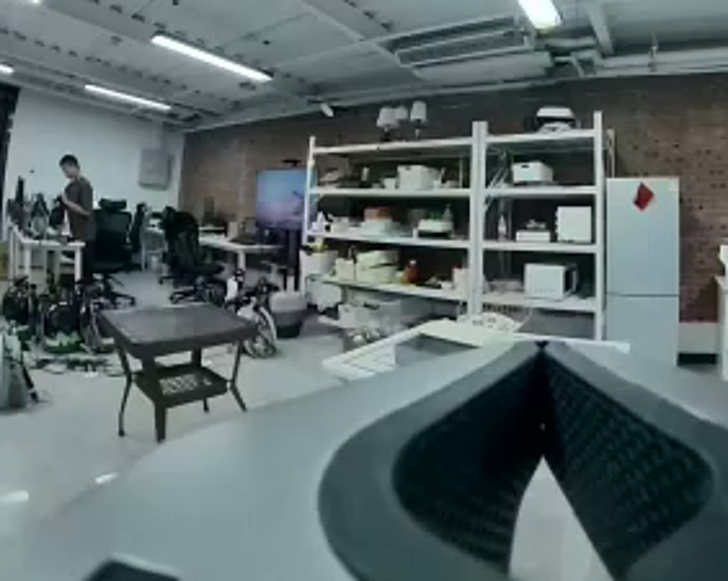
| depth at the point at (522, 223) (m) | 3.36 |
| depth order the point at (468, 174) vs the point at (654, 244) - farther | point at (468, 174) |
| distance from the point at (654, 244) to the point at (551, 24) (m) | 1.69 |
| 3D dist the point at (494, 78) to the point at (522, 223) (m) | 1.43 |
